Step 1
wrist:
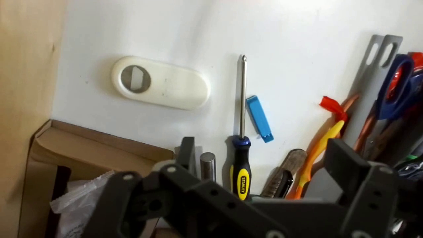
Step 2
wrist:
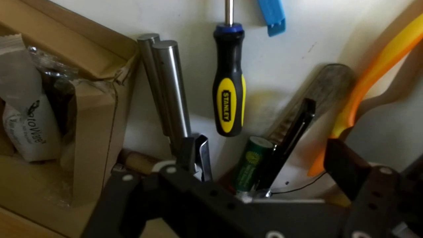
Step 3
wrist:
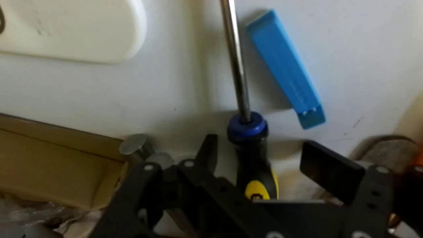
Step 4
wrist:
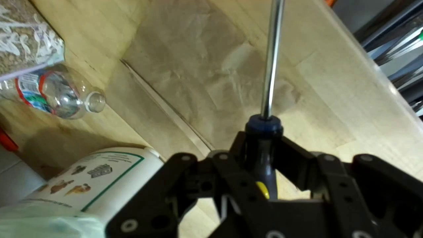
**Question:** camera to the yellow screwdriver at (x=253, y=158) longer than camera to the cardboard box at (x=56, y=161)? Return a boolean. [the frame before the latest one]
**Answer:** False

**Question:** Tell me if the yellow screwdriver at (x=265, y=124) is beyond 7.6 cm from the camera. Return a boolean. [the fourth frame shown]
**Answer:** True

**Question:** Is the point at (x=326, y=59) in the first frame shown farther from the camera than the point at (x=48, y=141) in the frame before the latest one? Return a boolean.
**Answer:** True

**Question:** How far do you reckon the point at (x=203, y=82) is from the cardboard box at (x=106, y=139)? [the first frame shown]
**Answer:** ~13.3 cm.

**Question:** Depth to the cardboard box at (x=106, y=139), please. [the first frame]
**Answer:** ~28.5 cm.

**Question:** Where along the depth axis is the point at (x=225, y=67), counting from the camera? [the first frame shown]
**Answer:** ~26.6 cm.

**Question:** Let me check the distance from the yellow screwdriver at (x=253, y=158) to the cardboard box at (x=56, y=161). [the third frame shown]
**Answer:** ~12.9 cm.

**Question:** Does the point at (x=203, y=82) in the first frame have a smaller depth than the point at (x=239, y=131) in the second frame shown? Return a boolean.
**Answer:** False

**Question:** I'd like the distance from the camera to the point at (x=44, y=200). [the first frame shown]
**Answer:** ~27.4 cm.

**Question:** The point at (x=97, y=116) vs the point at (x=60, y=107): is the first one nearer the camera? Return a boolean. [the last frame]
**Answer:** False

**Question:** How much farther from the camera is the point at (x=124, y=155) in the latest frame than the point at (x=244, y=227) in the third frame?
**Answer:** 25.7 cm.

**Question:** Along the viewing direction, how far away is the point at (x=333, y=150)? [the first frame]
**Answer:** ~14.9 cm.

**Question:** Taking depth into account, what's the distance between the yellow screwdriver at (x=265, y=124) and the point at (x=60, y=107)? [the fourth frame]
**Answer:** ~26.6 cm.

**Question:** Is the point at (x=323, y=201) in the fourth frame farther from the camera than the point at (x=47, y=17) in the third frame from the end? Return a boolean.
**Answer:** False

